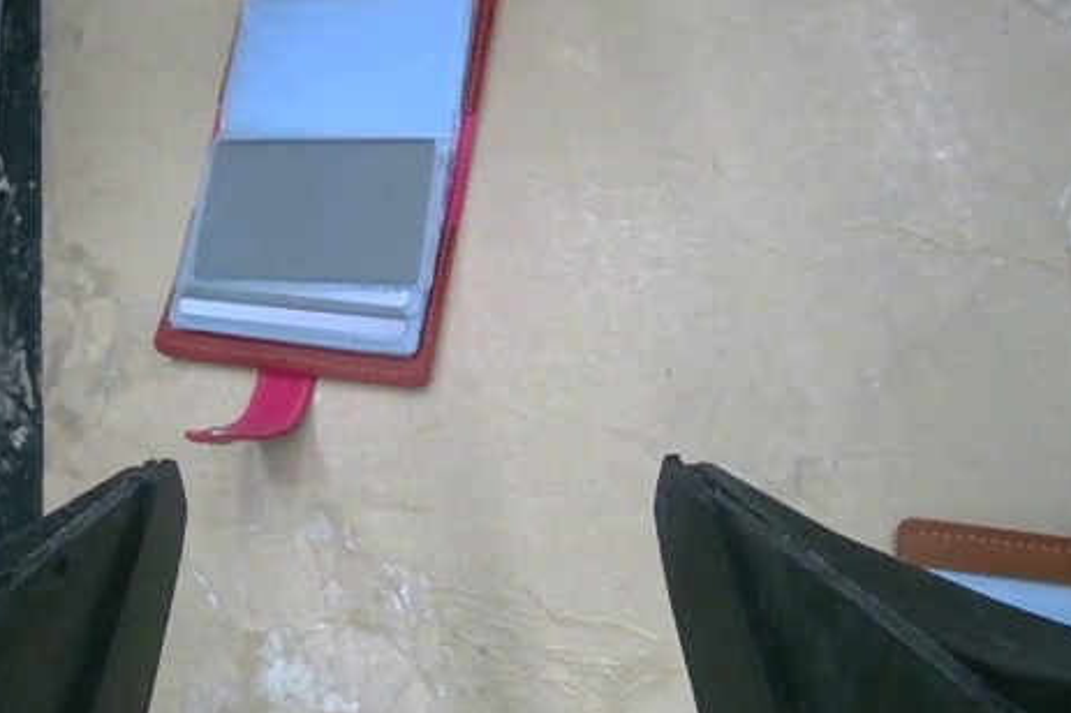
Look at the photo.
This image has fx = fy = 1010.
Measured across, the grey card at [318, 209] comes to 0.054 meters.
